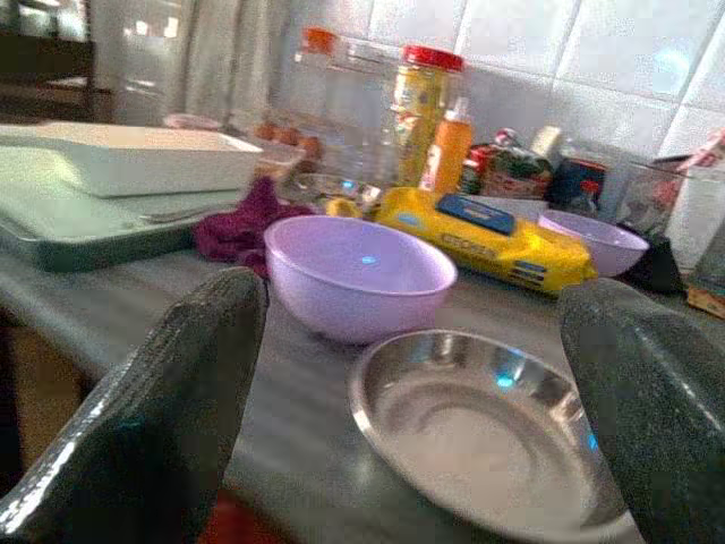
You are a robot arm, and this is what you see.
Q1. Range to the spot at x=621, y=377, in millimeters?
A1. 76

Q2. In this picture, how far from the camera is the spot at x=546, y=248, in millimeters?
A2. 477

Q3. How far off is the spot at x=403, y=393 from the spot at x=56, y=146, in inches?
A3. 14.7

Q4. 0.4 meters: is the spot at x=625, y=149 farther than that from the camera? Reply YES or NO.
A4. YES

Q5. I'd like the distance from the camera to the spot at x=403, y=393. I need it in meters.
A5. 0.274

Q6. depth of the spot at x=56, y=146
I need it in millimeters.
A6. 406

